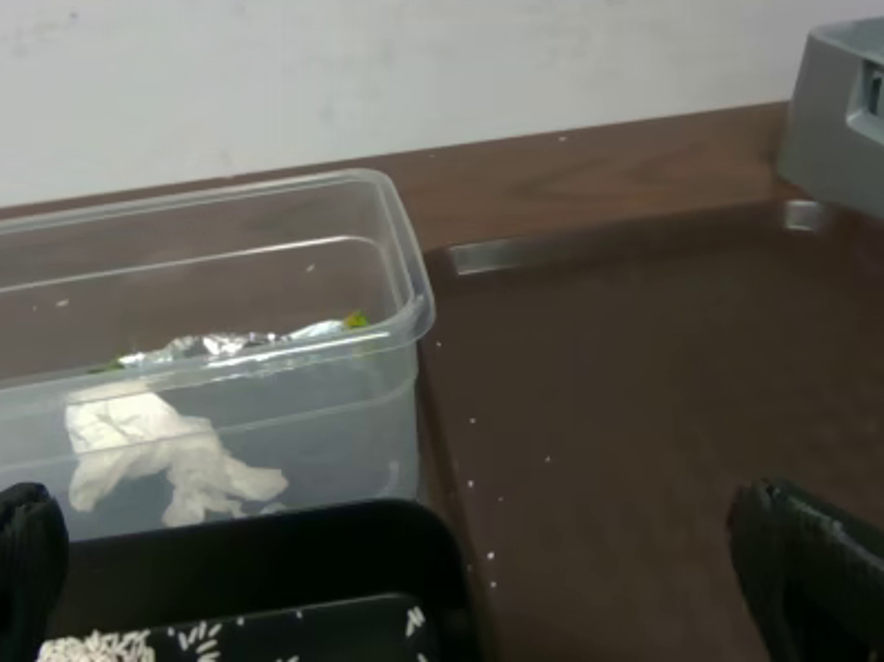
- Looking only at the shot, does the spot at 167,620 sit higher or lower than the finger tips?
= lower
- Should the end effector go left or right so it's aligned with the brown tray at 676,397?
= right
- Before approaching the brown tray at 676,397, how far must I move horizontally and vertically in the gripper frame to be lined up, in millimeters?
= 134 right / 133 down
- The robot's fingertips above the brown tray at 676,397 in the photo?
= no
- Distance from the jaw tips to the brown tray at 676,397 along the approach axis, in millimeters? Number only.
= 208
